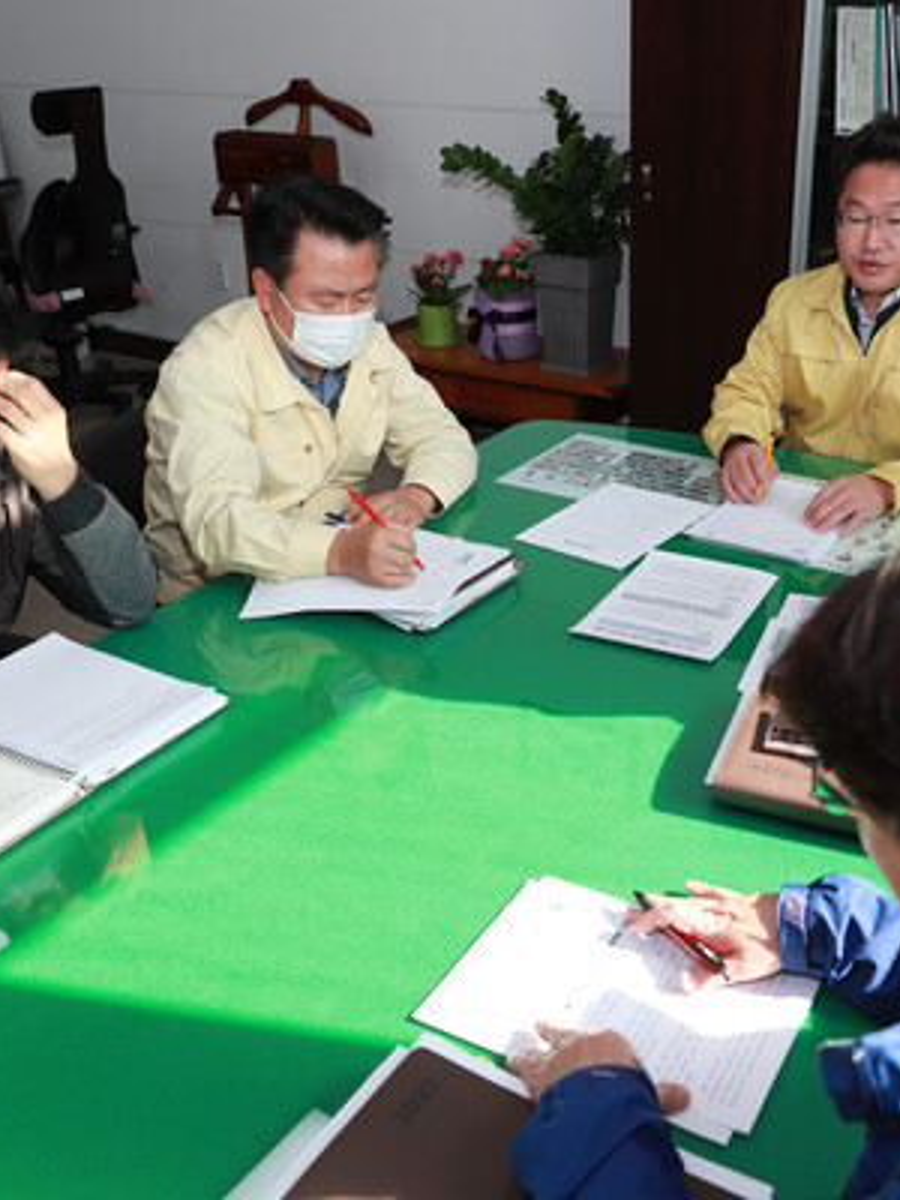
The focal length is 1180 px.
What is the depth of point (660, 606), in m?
1.636
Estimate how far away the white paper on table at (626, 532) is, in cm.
188.9
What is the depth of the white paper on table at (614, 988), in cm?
98.3
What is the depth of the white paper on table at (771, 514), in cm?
186.6
